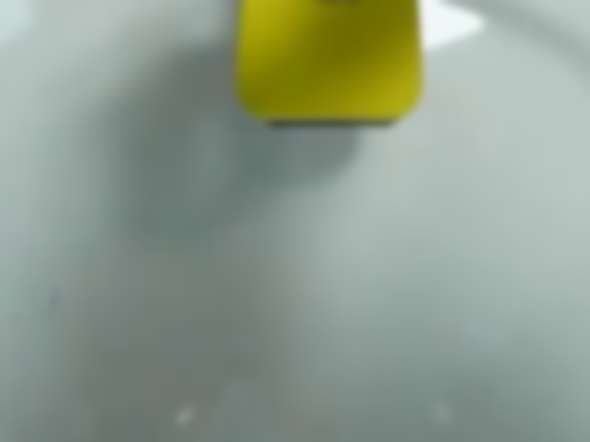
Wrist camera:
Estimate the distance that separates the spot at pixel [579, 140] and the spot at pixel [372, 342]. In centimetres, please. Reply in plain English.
Approximately 13.5 cm.

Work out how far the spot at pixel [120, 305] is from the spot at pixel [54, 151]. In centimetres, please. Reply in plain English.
My estimate is 7.8 cm.

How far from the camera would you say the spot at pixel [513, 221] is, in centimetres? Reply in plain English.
Estimated at 15.9 cm.

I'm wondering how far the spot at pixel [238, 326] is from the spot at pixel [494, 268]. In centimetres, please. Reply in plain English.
11.5 cm

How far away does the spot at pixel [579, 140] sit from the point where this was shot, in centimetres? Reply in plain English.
15.1 cm.

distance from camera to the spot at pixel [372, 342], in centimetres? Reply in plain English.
I'd estimate 17.2 cm.

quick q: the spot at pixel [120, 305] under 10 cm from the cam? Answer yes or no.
No

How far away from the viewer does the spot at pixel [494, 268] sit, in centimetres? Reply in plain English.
I'd say 16.3 cm.

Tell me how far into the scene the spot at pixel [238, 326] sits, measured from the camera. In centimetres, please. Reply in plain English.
Roughly 17.3 cm from the viewpoint.

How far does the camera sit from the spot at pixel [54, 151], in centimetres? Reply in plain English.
About 16.3 cm from the camera.

